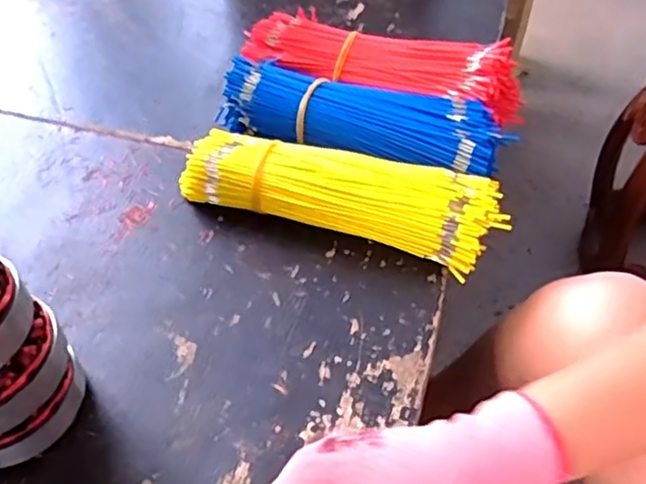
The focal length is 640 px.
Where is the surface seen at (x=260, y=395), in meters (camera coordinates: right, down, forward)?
(-0.041, 0.100, 0.420)

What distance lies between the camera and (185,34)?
2.393ft

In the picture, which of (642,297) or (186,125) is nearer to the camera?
(642,297)

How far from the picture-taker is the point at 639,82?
5.874 feet

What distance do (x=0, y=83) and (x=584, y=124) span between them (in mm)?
1227

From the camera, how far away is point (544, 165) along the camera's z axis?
4.379ft

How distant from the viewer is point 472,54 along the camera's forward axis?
577 millimetres

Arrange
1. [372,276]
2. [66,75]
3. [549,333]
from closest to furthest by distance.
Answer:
[549,333], [372,276], [66,75]

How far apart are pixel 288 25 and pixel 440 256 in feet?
0.962

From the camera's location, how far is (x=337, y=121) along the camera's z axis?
0.535 m

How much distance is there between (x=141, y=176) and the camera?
56.0cm

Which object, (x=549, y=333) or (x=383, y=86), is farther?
(x=383, y=86)

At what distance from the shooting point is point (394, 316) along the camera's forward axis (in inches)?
17.98

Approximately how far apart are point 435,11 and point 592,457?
605mm

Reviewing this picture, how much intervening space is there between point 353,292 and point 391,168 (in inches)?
3.88

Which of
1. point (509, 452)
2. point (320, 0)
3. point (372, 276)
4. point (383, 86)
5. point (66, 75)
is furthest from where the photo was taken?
point (320, 0)

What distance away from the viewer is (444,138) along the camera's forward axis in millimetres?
514

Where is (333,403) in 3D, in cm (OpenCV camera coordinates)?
(0.7, 10.4, 41.4)

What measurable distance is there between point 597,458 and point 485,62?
1.215ft

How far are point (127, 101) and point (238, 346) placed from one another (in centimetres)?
31.2

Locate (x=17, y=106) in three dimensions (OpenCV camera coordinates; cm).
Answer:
(-29.8, -13.2, 62.6)

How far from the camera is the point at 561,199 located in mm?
1302

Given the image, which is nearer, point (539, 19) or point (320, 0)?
point (320, 0)
